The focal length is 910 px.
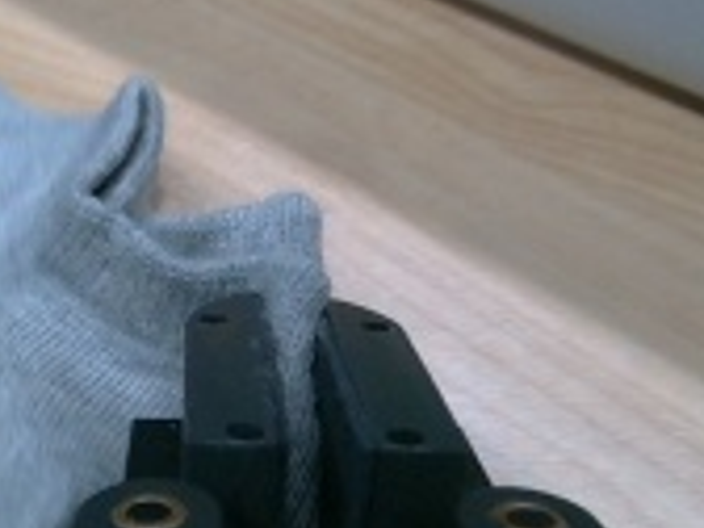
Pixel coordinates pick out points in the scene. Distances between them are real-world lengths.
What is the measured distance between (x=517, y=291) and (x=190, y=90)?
66 mm

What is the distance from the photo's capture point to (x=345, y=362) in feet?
0.305

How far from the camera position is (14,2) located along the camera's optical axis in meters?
0.174

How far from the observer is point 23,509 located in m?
0.097

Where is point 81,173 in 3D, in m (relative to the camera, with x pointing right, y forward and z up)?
(-0.039, 0.130, 0.013)

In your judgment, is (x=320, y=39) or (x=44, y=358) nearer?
(x=44, y=358)

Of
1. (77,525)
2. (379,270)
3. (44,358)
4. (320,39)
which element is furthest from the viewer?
(320,39)

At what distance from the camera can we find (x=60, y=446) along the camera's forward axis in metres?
0.103

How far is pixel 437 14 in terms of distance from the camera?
170mm

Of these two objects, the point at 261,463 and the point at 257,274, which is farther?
the point at 257,274

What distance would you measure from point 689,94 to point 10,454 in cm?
12.0

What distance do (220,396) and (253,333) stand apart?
15 mm

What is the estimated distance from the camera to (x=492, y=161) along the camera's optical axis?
0.494 feet

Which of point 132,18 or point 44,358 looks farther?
point 132,18

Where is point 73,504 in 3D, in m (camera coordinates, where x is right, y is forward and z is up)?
(-0.032, 0.098, -0.027)

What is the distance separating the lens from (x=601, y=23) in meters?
0.153

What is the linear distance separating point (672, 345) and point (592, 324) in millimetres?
11

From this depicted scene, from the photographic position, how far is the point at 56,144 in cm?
14.7

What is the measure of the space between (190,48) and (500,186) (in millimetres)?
61

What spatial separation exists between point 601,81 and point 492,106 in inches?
0.72

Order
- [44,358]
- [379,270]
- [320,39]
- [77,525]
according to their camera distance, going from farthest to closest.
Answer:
[320,39], [379,270], [44,358], [77,525]

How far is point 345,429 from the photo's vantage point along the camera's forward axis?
0.083 meters

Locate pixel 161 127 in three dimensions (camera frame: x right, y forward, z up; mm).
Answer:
(-30, 143, 21)
